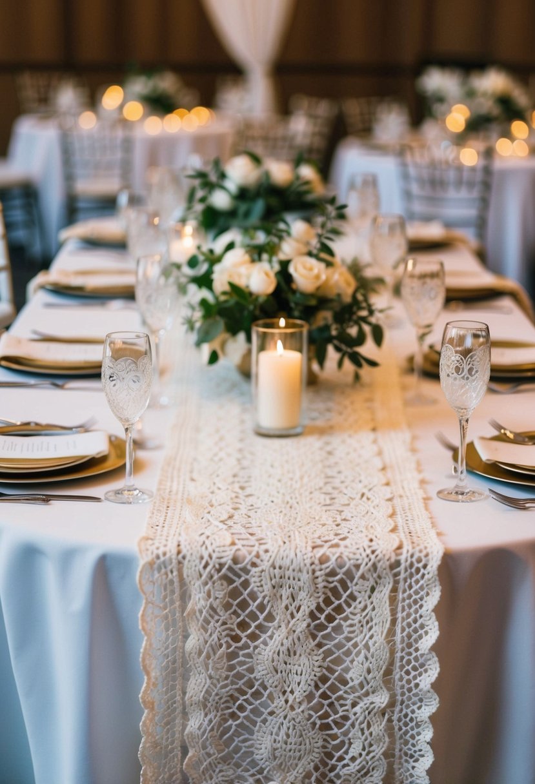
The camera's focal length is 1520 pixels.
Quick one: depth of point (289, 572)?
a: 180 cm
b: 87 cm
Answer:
a
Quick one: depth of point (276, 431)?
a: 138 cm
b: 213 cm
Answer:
b
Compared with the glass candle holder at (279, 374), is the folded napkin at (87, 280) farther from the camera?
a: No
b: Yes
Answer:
b
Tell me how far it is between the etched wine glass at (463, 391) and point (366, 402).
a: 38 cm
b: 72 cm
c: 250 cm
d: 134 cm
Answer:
a
